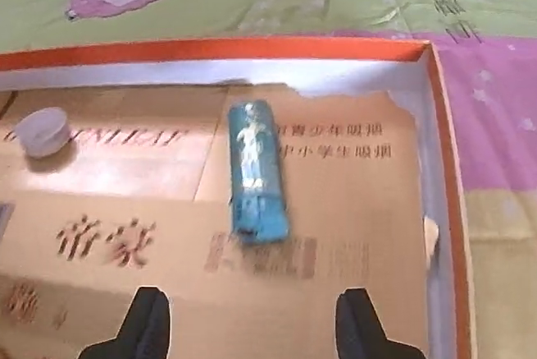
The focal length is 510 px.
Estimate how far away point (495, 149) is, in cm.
23.8
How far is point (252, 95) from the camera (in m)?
0.276
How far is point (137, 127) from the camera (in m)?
0.271
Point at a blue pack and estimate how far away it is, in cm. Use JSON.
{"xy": [256, 178], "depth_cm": 21.9}
